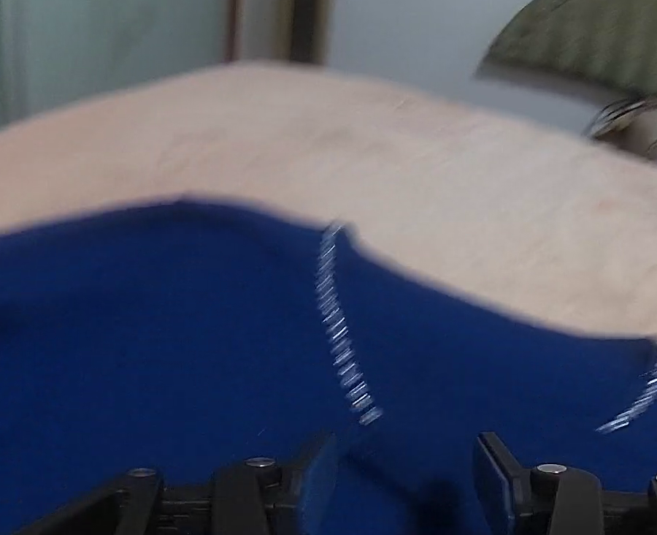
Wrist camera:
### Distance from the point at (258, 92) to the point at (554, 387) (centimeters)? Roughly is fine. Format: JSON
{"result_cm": 52}

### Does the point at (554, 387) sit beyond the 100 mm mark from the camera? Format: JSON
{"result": true}

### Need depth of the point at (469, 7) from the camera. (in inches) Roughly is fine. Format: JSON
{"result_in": 50}

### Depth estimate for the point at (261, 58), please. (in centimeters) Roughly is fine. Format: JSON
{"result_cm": 155}

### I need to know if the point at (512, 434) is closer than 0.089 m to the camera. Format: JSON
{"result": false}

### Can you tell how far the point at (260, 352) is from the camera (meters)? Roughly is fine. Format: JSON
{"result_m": 0.23}

